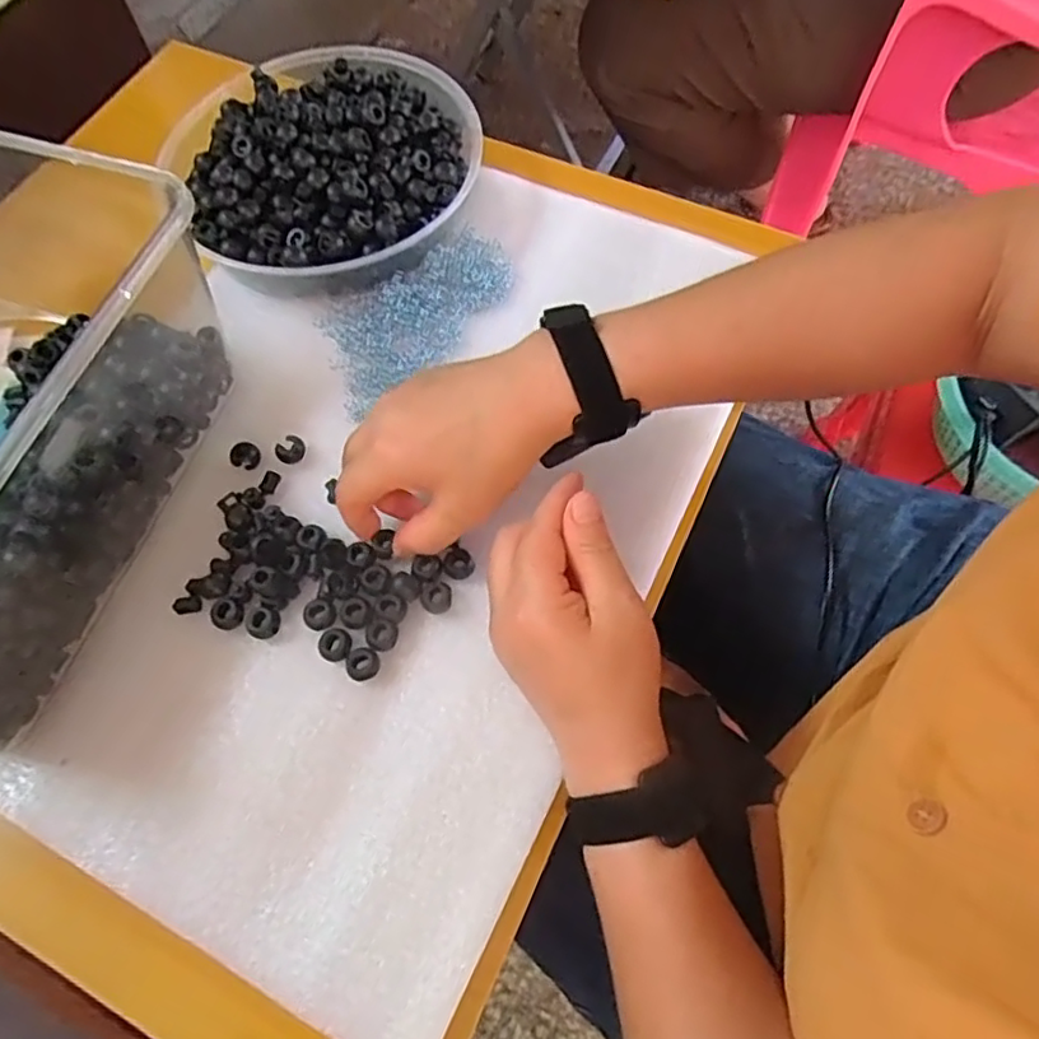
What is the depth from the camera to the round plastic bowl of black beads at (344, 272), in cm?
52.5
